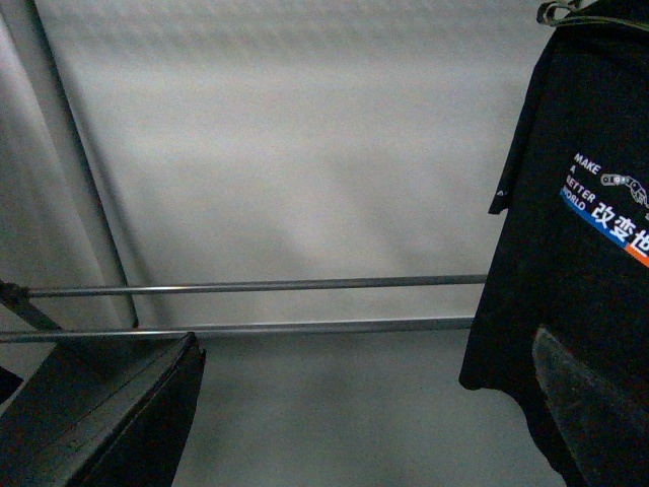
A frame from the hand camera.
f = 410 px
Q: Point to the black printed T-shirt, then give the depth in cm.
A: (568, 233), 61.1 centimeters
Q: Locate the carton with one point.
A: The camera can't see the carton from here.
